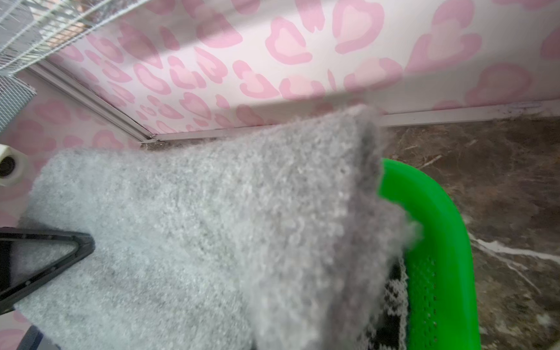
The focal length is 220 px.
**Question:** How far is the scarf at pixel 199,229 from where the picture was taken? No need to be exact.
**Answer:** roughly 5 inches

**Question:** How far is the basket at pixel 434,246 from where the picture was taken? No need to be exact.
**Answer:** roughly 6 inches

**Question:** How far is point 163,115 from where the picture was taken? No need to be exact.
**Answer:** roughly 22 inches

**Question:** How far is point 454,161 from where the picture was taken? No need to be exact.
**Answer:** roughly 10 inches

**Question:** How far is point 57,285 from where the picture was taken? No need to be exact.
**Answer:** roughly 9 inches

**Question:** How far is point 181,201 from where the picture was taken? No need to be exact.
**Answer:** roughly 5 inches

